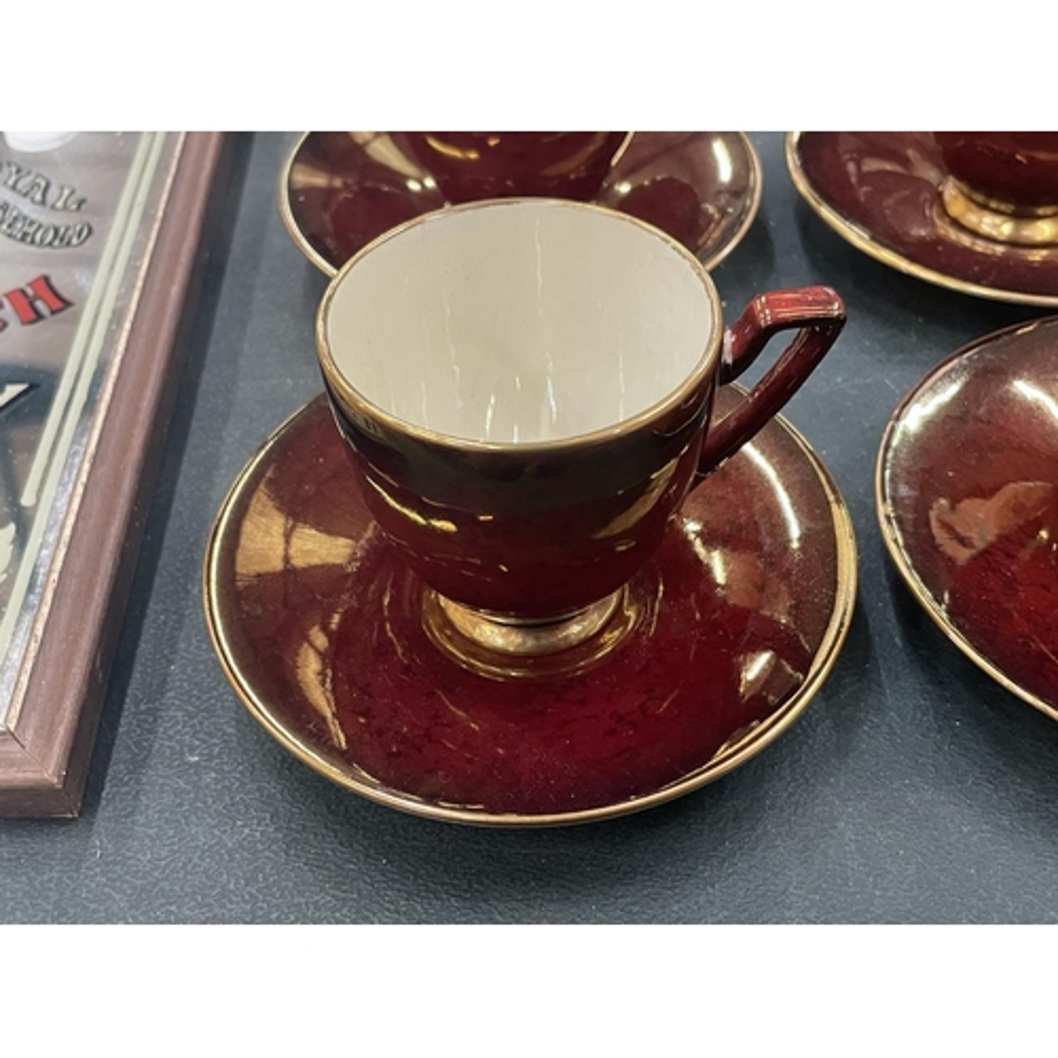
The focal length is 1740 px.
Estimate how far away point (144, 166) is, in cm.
41.0
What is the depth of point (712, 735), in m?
0.284
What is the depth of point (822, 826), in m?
0.298
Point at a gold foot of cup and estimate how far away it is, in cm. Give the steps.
Position in the image: (527, 637)
Endpoints: (430, 637), (635, 625)
Size in the image = √((635 − 430)² + (637 − 625)²) = 205 px
True size ≈ 3.6 cm
Distance = focal length × true size / size in the image = 1740 × 3.6 / 205 = 30.6 cm
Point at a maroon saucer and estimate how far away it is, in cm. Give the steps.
Position in the image: (555, 731)
Endpoints: (219, 642), (841, 642)
Size in the image = 841 − 219 = 622 px
True size ≈ 10.7 cm
Distance = focal length × true size / size in the image = 1740 × 10.7 / 622 = 29.9 cm
